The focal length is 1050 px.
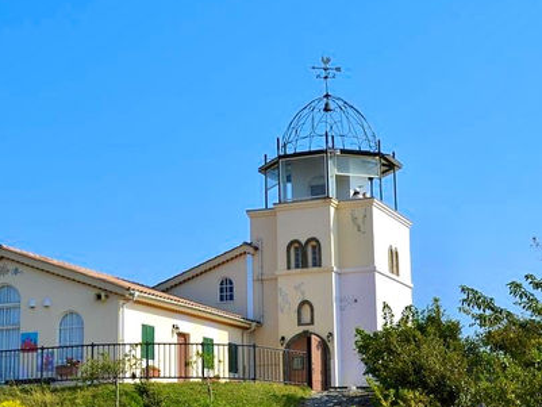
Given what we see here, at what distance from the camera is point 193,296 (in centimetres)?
4079

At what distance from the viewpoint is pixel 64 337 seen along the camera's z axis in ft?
106

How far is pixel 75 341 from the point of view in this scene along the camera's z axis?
32.2 metres

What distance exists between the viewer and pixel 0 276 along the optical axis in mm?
33454

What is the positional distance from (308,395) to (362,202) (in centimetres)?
925

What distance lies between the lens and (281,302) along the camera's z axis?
39.5m

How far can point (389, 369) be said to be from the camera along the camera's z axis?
22.9 meters

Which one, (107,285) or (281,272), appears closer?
(107,285)

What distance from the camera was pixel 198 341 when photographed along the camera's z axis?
3585cm

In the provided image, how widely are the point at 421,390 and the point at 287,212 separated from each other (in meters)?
19.3

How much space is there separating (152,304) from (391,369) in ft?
40.5

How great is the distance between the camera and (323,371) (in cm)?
3886

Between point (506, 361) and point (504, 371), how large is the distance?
1.78ft

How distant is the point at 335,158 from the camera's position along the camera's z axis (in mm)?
41036

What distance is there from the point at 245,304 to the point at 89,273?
908cm

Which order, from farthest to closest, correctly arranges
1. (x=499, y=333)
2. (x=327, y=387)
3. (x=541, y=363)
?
1. (x=327, y=387)
2. (x=499, y=333)
3. (x=541, y=363)

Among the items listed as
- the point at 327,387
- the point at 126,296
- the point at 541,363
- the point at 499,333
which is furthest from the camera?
the point at 327,387

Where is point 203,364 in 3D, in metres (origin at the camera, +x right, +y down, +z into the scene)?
(-2.14, 5.09, 32.96)

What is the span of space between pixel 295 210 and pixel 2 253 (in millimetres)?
11785

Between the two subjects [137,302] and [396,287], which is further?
[396,287]

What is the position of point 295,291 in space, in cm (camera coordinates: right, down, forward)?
(91, 331, 3947)

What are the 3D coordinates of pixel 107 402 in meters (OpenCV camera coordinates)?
(-4.47, 5.44, 28.35)

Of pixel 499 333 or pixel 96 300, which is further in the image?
pixel 96 300
